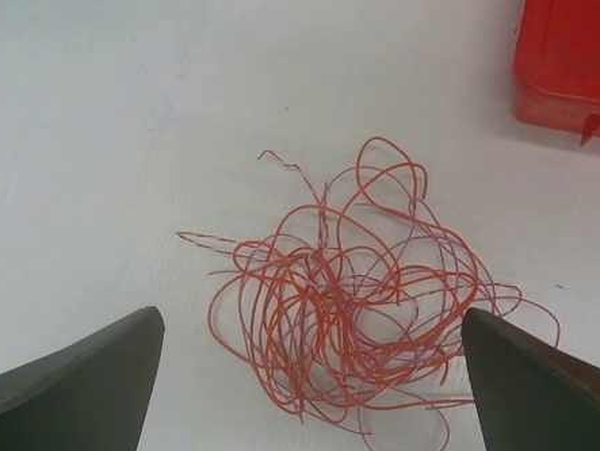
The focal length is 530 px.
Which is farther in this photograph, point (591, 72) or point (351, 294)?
point (351, 294)

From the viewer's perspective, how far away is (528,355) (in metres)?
0.104

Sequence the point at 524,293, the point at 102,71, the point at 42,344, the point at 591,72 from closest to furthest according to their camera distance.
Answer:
the point at 591,72 → the point at 524,293 → the point at 42,344 → the point at 102,71

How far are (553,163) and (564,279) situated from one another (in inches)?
3.15

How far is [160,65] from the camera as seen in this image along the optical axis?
0.405m

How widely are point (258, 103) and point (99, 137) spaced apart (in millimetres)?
120

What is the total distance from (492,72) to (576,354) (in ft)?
0.649

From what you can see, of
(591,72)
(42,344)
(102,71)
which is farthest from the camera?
(102,71)

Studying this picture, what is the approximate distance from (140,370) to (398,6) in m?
0.344

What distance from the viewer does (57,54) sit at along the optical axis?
418mm

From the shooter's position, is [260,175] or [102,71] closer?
[260,175]

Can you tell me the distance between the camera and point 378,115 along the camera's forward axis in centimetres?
37.6

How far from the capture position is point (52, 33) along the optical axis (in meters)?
0.423

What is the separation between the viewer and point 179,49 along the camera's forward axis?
406 millimetres

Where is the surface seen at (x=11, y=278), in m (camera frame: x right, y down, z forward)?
(-0.207, 0.038, 0.381)

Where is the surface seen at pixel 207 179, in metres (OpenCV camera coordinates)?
(-0.064, -0.033, 0.379)

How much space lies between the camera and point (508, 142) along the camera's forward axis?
361 millimetres

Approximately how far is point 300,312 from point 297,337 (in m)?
0.017

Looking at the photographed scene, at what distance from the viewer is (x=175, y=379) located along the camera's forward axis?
351 millimetres

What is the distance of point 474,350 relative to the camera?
0.455 feet

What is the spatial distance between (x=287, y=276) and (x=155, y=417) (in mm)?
129

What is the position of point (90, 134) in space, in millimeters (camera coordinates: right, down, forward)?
(-154, -67, 399)

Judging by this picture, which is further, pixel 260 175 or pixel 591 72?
pixel 260 175
